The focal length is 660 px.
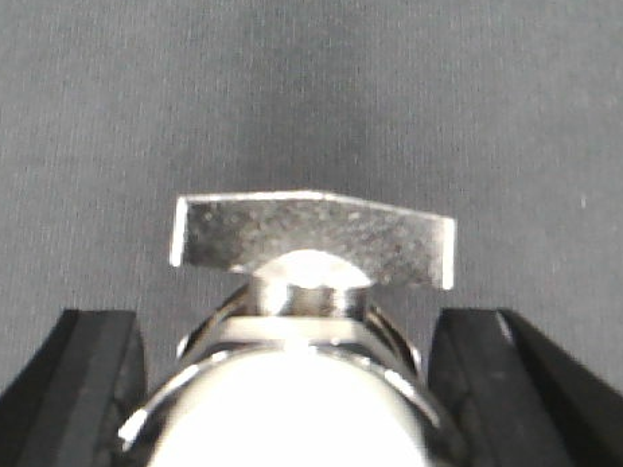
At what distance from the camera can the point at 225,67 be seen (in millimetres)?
291

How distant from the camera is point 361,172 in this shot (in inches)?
11.69

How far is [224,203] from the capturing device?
4.28 inches

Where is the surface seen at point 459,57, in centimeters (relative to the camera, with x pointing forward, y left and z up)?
(30.1, -6.7, 8.0)

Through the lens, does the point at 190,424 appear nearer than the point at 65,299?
Yes

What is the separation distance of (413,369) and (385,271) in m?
0.053

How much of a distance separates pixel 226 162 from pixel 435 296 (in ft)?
0.347

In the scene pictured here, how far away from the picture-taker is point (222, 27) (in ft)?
0.963

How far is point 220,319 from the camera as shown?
10.9cm

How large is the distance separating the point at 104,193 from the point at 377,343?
0.688 feet

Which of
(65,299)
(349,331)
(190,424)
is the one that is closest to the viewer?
(190,424)

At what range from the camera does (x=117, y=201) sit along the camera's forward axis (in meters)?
0.285

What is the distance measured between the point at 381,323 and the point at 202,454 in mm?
53

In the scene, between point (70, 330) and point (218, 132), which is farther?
point (218, 132)

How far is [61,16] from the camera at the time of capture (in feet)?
0.958

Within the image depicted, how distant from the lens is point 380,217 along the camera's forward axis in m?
0.109

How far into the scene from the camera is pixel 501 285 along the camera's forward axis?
11.53 inches

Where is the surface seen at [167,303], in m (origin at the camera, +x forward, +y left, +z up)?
(0.280, 0.060, -0.029)

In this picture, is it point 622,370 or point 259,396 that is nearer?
point 259,396

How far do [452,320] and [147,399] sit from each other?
48mm

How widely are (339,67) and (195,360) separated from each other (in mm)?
222

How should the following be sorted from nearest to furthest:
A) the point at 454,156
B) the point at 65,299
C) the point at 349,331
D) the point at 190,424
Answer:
the point at 190,424 → the point at 349,331 → the point at 65,299 → the point at 454,156

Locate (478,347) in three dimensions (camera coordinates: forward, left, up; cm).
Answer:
(10.1, -2.4, -1.7)
